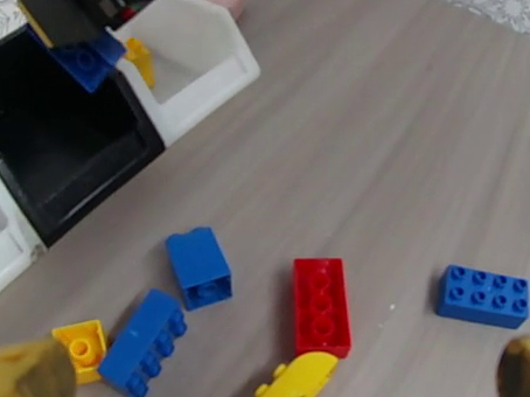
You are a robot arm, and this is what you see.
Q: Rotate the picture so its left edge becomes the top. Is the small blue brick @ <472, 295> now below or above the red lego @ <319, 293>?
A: Below.
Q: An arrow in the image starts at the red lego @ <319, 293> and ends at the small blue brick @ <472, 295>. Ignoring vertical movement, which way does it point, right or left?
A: Right.
